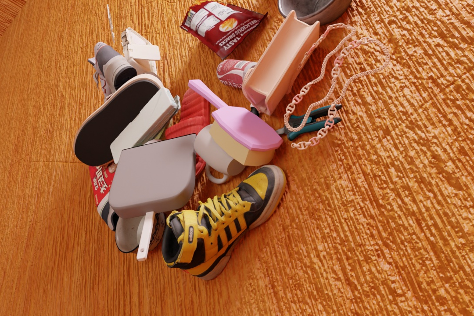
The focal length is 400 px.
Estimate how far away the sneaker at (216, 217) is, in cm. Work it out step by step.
Opposite edges: (267, 165), (177, 268)
True size parallel to the image plane ≈ 22.1 cm
Size in pixels = sqrt((267 - 177)^2 + (268 - 165)^2) = 137 px
Depth = focal length * true size / size in pixels = 400 * 22.1 / 137 = 64.5 cm
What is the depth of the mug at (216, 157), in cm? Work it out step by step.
Opposite edges: (201, 129), (235, 175)
True size parallel to the image plane ≈ 10.6 cm
Size in pixels = sqrt((235 - 201)^2 + (175 - 129)^2) = 57 px
Depth = focal length * true size / size in pixels = 400 * 10.6 / 57 = 74.4 cm
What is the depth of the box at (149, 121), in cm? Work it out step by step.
Opposite edges: (172, 96), (114, 162)
True size parallel to the image plane ≈ 19.5 cm
Size in pixels = sqrt((172 - 114)^2 + (162 - 96)^2) = 88 px
Depth = focal length * true size / size in pixels = 400 * 19.5 / 88 = 88.6 cm
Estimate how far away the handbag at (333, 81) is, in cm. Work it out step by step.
Opposite edges: (382, 43), (291, 146)
True size parallel to the image plane ≈ 22.6 cm
Size in pixels = sqrt((382 - 291)^2 + (146 - 43)^2) = 137 px
Depth = focal length * true size / size in pixels = 400 * 22.6 / 137 = 66.0 cm
